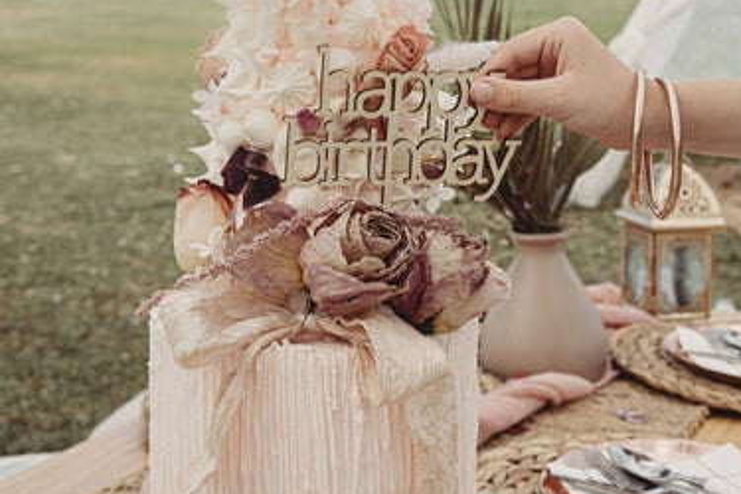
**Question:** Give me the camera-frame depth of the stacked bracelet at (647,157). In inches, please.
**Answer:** 45.0

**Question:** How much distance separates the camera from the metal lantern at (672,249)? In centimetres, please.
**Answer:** 175.3

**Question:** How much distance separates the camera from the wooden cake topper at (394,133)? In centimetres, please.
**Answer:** 95.6

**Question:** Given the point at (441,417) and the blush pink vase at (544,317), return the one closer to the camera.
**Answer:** point at (441,417)

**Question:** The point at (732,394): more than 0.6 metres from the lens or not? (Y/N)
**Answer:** Y

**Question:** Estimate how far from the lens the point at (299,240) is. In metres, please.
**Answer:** 0.940

